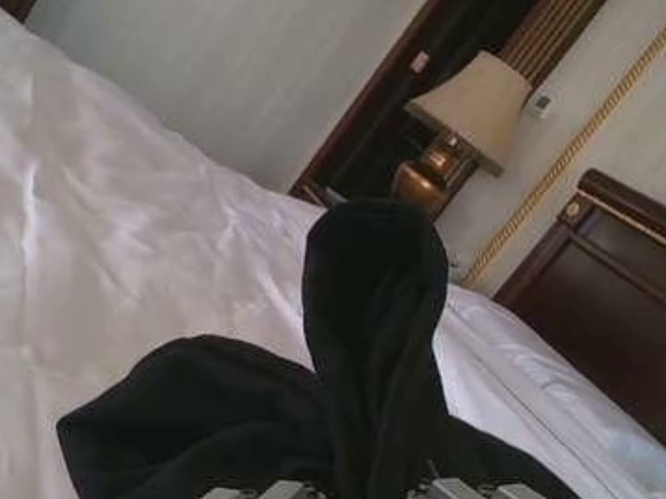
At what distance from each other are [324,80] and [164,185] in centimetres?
279.9

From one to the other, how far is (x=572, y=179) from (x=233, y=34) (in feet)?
5.995

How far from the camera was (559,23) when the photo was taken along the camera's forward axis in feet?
9.686

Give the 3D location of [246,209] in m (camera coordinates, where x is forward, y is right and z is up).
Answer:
(1.492, -0.175, 0.079)

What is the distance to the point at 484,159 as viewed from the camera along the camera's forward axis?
265.4cm

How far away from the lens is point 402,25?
3.845 metres

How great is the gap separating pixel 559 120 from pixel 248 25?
1612 millimetres

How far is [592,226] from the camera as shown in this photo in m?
2.321

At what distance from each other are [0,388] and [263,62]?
3408mm

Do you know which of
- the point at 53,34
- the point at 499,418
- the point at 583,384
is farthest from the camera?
the point at 53,34

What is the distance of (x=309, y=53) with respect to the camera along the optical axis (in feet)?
12.260

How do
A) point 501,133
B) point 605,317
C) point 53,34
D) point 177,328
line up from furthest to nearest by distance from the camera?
point 53,34, point 501,133, point 605,317, point 177,328

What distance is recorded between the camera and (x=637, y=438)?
5.450 feet

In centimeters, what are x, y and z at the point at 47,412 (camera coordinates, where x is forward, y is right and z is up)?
(42.4, -16.9, -9.6)

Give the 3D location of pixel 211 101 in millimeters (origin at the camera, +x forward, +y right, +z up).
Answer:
(3660, -601, 723)

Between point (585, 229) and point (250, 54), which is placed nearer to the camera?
point (585, 229)

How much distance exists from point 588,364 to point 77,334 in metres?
1.854

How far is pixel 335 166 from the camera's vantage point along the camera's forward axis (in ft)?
12.813

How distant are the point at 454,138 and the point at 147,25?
5.275 feet

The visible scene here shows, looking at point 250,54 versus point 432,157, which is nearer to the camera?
point 432,157

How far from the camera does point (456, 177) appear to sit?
2.885 meters

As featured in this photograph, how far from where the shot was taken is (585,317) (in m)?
2.205

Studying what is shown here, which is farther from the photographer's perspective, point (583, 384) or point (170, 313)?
point (583, 384)
